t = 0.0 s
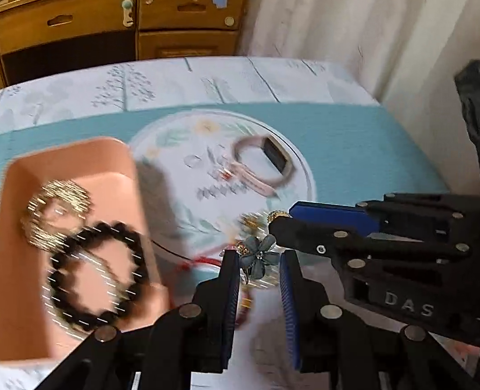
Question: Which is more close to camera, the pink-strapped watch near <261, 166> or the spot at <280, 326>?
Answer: spot at <280, 326>

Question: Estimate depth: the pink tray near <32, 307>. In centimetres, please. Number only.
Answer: 15.9

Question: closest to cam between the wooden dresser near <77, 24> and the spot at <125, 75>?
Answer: spot at <125, 75>

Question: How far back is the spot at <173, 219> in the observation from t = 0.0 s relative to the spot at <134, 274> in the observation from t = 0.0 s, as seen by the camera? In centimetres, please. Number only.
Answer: 4.9

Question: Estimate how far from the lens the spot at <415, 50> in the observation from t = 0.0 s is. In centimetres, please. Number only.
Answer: 35.5

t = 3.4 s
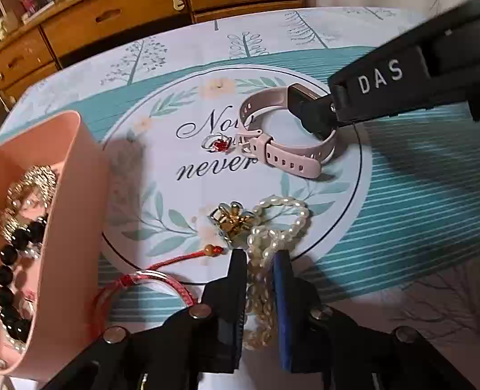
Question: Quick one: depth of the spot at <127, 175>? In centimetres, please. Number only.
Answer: 18.3

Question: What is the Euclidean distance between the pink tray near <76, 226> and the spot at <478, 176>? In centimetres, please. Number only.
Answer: 25.5

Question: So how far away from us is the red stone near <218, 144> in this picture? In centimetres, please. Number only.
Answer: 17.4

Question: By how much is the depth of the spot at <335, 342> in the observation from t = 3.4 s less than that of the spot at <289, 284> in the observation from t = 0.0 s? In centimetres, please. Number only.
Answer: 2.9

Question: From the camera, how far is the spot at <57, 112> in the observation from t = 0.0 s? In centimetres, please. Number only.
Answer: 29.2

